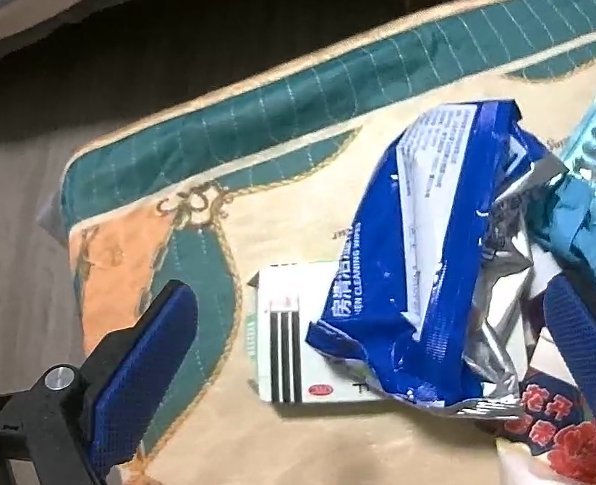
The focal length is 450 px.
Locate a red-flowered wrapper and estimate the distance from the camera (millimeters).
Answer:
(560,440), 155 millimeters

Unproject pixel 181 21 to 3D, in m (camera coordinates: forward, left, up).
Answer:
(0.659, 0.207, 0.354)

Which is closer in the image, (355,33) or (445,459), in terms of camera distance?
(445,459)

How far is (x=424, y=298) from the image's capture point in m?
0.162

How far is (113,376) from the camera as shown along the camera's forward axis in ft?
0.266

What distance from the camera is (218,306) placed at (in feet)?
0.800

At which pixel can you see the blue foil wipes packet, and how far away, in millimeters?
[431,260], 166 millimeters

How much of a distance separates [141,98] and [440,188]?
1.859ft

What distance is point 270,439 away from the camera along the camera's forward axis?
21.4cm

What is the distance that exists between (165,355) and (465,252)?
0.116 meters

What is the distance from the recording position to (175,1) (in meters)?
0.682

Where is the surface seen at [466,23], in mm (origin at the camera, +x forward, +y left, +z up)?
(263, -114, 149)

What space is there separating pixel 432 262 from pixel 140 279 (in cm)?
17.5

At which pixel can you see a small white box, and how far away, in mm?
(286, 346), 210 mm

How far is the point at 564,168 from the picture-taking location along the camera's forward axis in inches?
7.14

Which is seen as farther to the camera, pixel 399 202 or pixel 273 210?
pixel 273 210

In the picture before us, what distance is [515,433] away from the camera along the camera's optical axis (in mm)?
167

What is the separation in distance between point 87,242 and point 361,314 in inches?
7.67

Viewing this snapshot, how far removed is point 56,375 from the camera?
0.077 m

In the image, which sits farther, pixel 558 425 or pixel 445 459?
pixel 445 459

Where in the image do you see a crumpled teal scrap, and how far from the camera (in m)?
[581,230], 0.172 m
